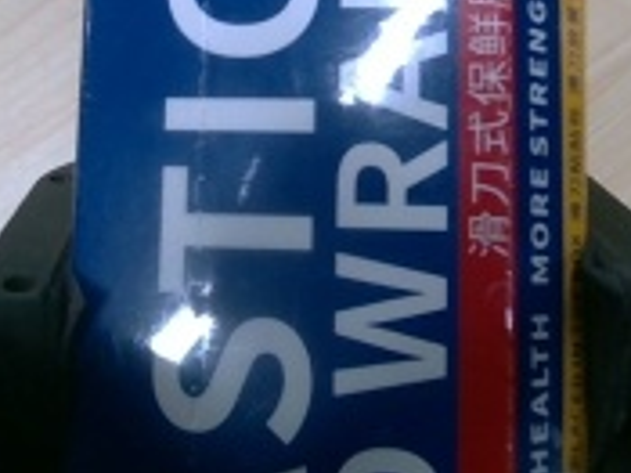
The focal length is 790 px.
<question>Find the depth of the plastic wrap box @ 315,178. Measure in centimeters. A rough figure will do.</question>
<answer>7</answer>
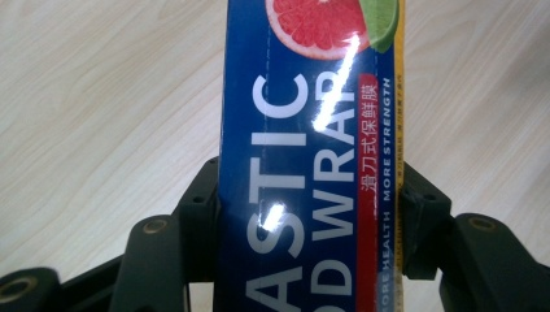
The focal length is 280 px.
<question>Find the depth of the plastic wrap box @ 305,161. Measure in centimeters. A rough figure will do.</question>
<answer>7</answer>
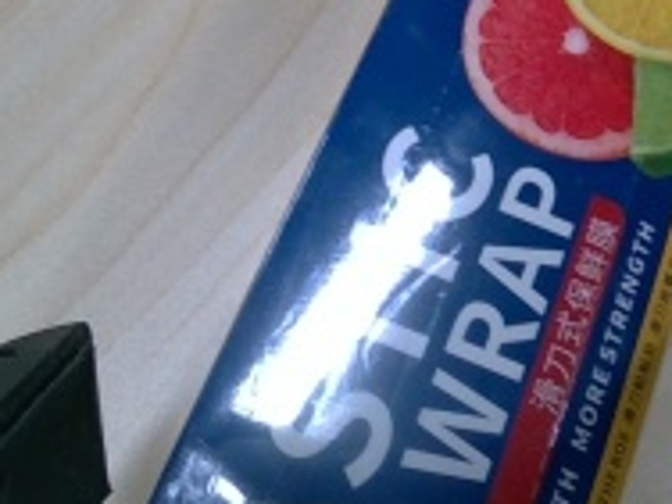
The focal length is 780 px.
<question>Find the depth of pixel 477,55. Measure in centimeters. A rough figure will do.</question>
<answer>10</answer>
